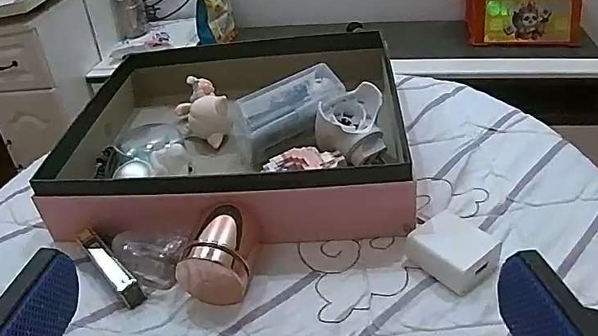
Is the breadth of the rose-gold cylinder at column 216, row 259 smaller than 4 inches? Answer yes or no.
yes
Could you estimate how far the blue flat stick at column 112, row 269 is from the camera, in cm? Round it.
31
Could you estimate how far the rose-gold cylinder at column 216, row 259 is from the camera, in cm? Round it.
29
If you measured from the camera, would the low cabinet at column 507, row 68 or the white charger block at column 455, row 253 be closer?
white charger block
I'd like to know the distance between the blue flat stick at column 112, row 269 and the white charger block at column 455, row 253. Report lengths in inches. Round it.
9
